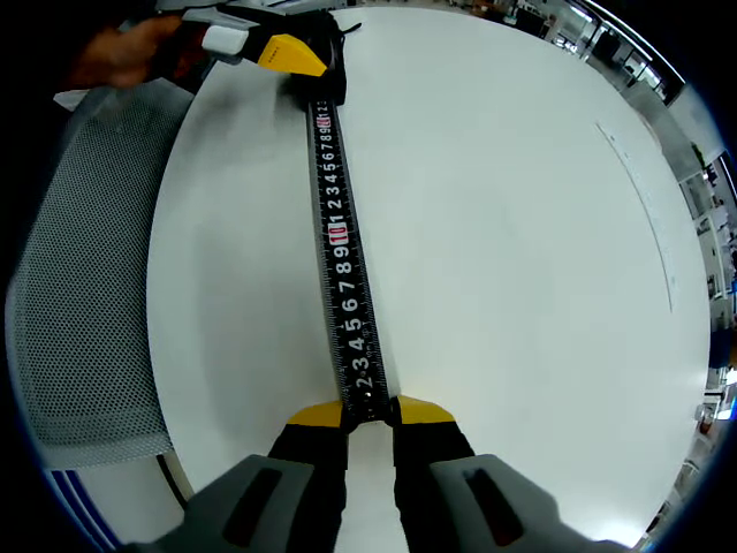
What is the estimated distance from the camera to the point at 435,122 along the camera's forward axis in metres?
0.165

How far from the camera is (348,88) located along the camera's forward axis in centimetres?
17.6

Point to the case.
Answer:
(317, 47)

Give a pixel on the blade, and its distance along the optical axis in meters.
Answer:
[342,259], 0.125 meters

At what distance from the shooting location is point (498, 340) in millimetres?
132

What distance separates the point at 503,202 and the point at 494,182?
0.017 meters

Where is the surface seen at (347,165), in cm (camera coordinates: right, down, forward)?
(-1.5, -7.5, 14.0)

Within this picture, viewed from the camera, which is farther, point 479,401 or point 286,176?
point 286,176

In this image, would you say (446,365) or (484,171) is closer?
(446,365)

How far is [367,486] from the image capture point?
0.114 metres

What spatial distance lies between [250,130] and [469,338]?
9.42 inches

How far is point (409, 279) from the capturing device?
13.9 cm

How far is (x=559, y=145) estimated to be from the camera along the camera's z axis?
0.546 feet

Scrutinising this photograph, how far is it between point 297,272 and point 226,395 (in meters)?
0.095

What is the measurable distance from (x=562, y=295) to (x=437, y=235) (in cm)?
10.5

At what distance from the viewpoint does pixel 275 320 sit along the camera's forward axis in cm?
13.5

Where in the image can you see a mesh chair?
(81, 289)

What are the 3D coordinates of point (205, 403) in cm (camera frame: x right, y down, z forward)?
(-11.4, 8.2, 12.4)

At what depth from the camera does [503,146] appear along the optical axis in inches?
6.35
